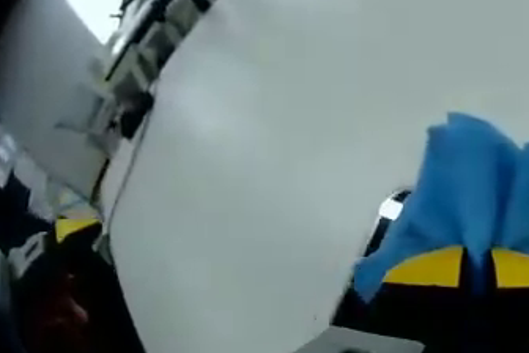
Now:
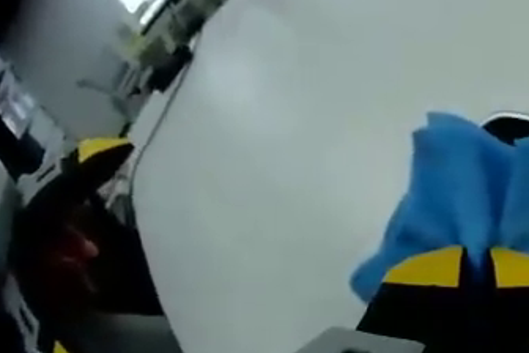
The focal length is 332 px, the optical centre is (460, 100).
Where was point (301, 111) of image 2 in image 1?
[245, 175]
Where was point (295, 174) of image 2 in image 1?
[244, 242]
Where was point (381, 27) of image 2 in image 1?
[315, 82]
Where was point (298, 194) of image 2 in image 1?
[248, 263]
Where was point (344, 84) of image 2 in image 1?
[281, 147]
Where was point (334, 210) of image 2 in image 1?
[280, 281]
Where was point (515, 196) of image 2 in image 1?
moved
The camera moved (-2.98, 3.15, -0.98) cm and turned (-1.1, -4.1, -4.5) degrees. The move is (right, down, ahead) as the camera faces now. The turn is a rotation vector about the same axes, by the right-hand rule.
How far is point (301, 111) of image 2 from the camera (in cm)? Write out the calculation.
Match in image 1: (245, 175)
Lens distortion: too large to triangulate
Depth ≈ 22.7 cm
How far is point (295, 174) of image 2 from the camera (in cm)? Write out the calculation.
Match in image 1: (244, 242)
Lens distortion: too large to triangulate
Depth ≈ 19.2 cm
